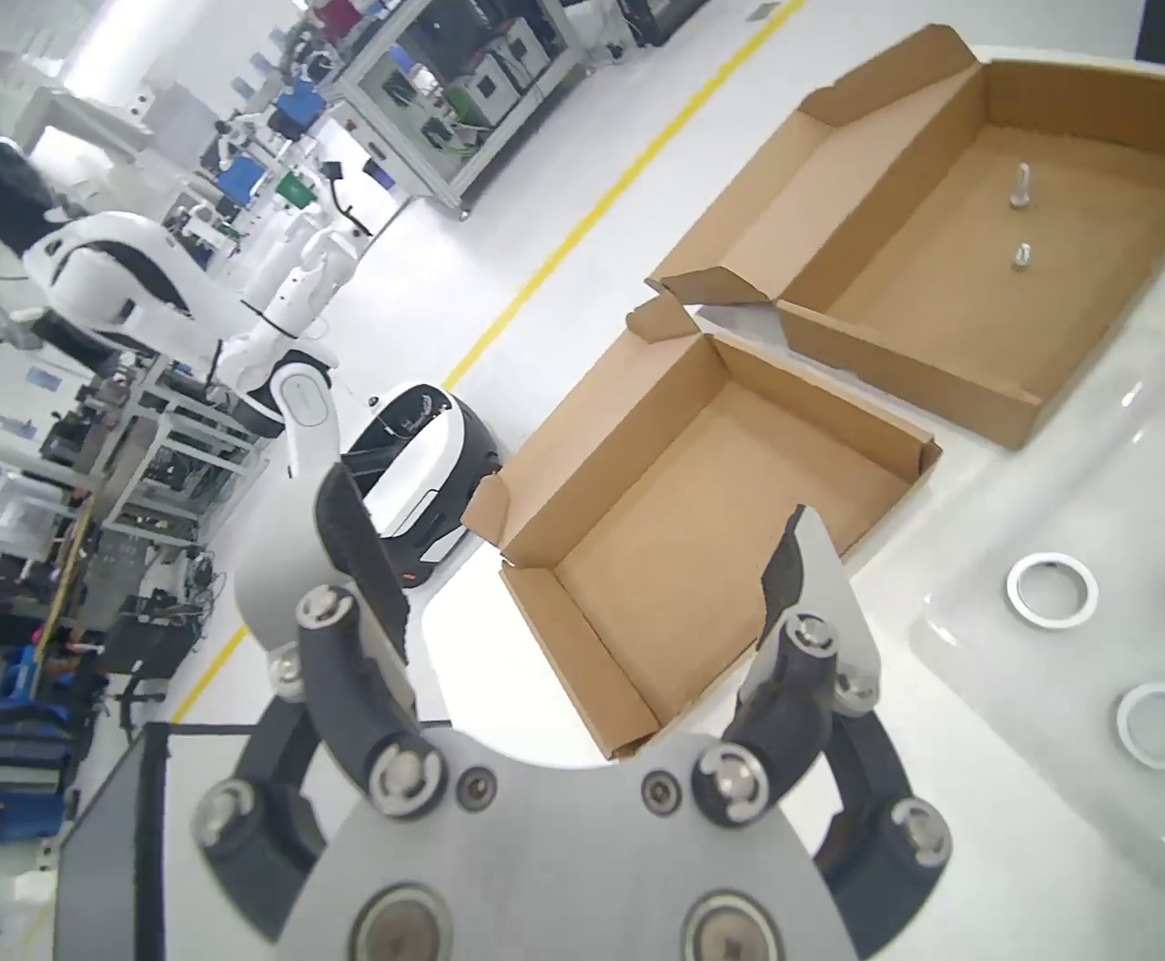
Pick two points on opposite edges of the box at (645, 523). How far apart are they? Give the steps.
Physical size ~ 32.5 cm
Endpoints: (534, 634), (804, 368)
Size in the image = sqrt((804 - 534)**2 + (634 - 368)**2) = 379 px
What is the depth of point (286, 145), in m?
3.840
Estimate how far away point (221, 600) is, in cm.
274.5
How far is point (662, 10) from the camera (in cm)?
212.7
